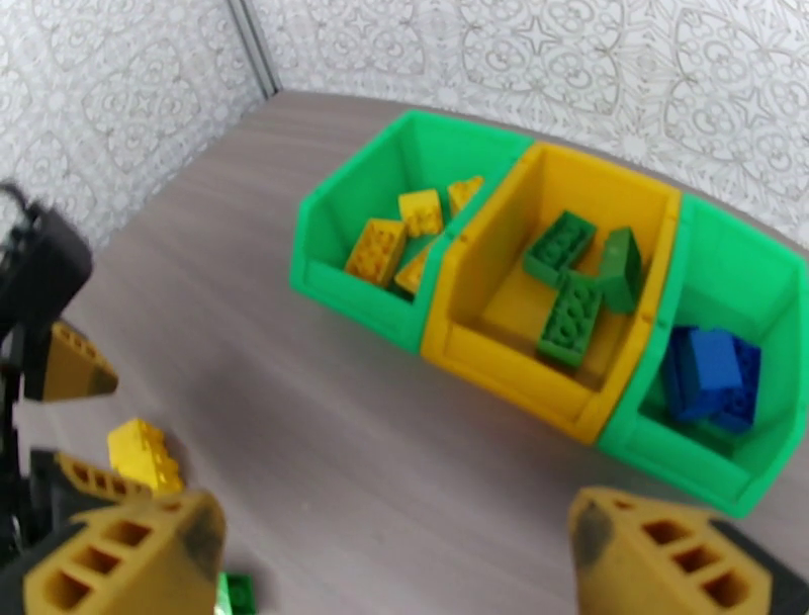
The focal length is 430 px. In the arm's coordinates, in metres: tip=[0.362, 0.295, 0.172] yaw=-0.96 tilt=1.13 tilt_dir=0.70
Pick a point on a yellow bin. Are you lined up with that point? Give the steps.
Yellow bin: at (506, 365)
Going straight down, the gripper lands at: (459, 555)
Offset right in the image ≈ 0.035 m
Offset up in the image ≈ 0.100 m
Image right, in the arm's axes = (cos(yaw), sin(yaw)) = (cos(-0.96), sin(-0.96)) = (0.574, -0.819)
Image up, in the arm's axes = (-sin(yaw), cos(yaw)) = (0.819, 0.574)
Move = offset right × image right + offset up × image up = 0.035 × (0.574, -0.819) + 0.100 × (0.819, 0.574) = (0.102, 0.029) m
Goal = tip + move = (0.362, 0.295) + (0.102, 0.029) = (0.464, 0.324) m
Distance to move = √(0.102² + 0.029²) = 0.106 m
Lined up (within 0.02 m)? 0.106 ≥ 0.02, so no
